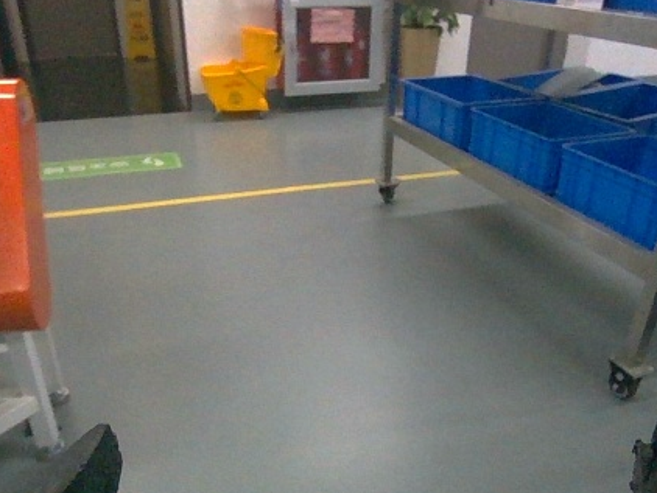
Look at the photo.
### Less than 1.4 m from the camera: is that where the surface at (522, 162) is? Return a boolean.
false

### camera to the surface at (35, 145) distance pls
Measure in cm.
around 116.6 cm

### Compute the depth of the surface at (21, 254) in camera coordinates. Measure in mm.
around 1068 mm

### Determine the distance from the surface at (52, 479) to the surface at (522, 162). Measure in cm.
around 197.5 cm

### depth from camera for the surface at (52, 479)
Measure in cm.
around 8.1 cm

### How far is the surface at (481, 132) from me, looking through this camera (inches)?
around 83.5 in

